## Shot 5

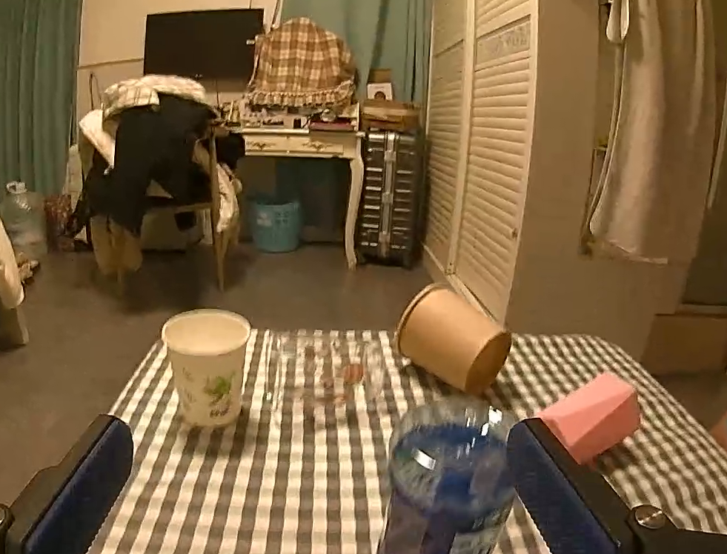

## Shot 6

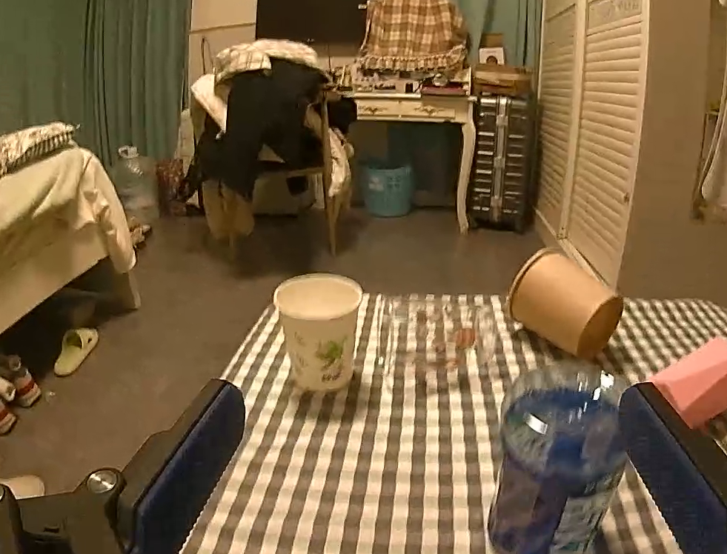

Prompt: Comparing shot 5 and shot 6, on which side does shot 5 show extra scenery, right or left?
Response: Right

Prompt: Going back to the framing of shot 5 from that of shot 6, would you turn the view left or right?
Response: Right

